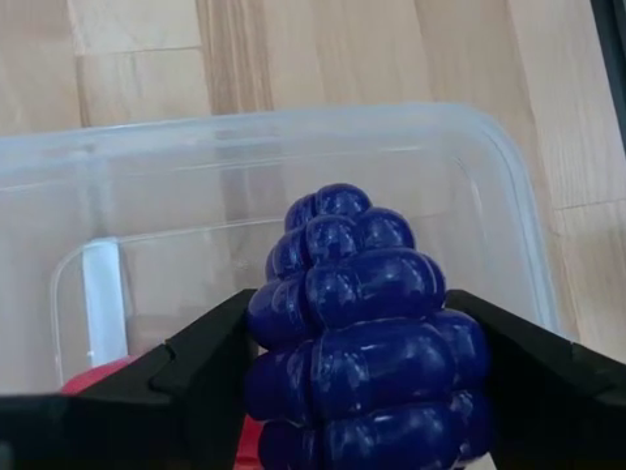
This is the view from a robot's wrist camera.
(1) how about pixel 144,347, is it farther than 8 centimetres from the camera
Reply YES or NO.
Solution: YES
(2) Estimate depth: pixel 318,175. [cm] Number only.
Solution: 16.7
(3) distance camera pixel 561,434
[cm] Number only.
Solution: 6.3
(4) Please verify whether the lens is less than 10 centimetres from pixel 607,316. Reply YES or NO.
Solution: NO
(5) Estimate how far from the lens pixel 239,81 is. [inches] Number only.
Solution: 6.6
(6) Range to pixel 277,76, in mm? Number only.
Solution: 170
